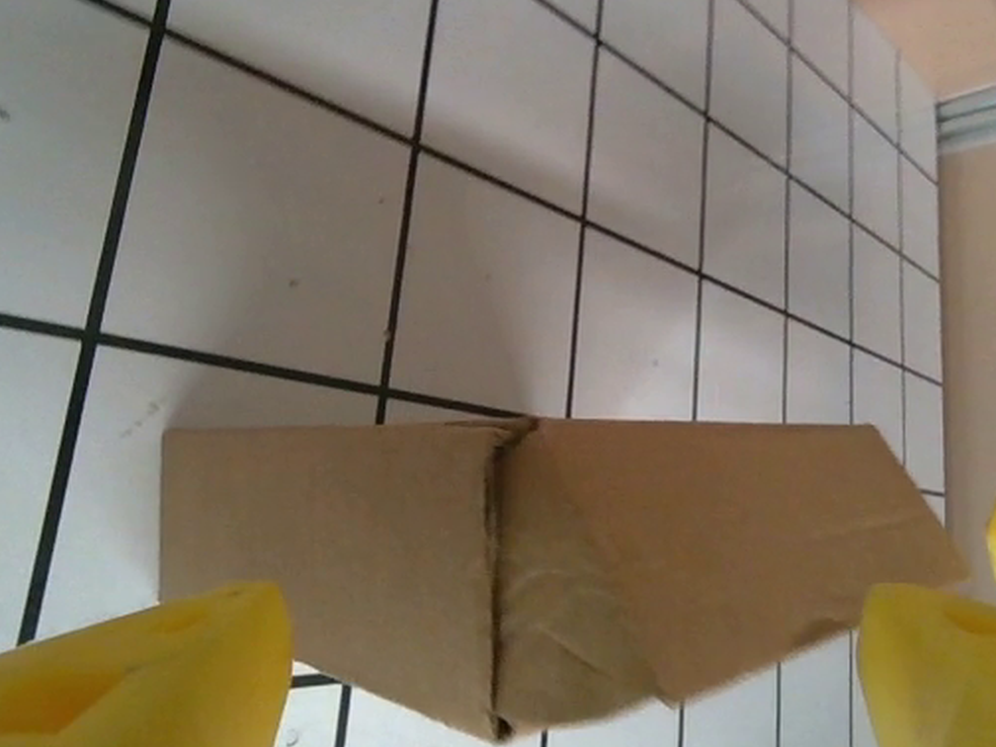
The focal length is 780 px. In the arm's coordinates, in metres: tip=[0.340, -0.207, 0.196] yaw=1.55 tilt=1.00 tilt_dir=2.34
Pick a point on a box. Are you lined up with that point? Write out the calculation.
Box: at (524, 558)
Where the gripper would land if lowered straight down: (78, 534)
Error right in the picture ≈ 0.023 m
Error up in the picture ≈ 0.002 m
Picture right, in the arm's axes = (cos(yaw), sin(yaw)) = (cos(1.55), sin(1.55)) = (0.021, 1.000)
Picture up, in the arm's axes = (-sin(yaw), cos(yaw)) = (-1.000, 0.021)
Move = error right × picture right + error up × picture up = 0.023 × (0.021, 1.000) + 0.002 × (-1.000, 0.021) = (-0.002, 0.023) m
New position = tip + move = (0.340, -0.207) + (-0.002, 0.023) = (0.338, -0.184) m
Length of the move = √((-0.002)² + 0.023²) = 0.023 m
Lined up (within 0.02 m)? 0.023 ≥ 0.02, so no
